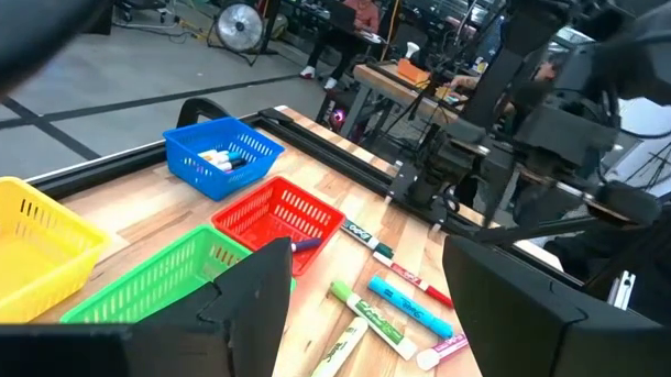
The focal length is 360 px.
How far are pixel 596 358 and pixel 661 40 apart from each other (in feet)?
0.98

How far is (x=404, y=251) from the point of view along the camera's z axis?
22.81 inches

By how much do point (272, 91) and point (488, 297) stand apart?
371.9 cm

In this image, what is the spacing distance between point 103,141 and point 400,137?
2227 mm

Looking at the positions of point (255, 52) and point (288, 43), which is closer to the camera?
point (255, 52)

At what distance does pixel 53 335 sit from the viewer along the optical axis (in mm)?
35

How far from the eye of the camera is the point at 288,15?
4.81 m

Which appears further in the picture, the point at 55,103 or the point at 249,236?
the point at 55,103

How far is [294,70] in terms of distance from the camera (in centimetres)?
459.3

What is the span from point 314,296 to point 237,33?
13.260ft

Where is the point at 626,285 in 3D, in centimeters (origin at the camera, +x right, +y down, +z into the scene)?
(49.8, 16.6, 59.7)

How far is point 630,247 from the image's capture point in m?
0.59

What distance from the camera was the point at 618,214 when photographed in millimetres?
299

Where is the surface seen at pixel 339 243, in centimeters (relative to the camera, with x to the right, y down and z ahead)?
(0.6, 8.1, 52.6)

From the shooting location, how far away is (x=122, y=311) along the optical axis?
0.28m

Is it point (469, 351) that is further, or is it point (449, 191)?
point (449, 191)

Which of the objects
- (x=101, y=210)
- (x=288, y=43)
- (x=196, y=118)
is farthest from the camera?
(x=288, y=43)

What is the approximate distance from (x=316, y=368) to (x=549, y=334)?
30.6 cm

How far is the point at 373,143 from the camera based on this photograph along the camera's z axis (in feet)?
9.45

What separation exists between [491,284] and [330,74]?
4500mm

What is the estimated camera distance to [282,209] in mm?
504

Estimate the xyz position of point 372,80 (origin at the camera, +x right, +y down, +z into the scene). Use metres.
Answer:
(0.198, -0.578, 1.915)

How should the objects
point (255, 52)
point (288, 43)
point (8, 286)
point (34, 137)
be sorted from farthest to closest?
point (288, 43)
point (255, 52)
point (34, 137)
point (8, 286)
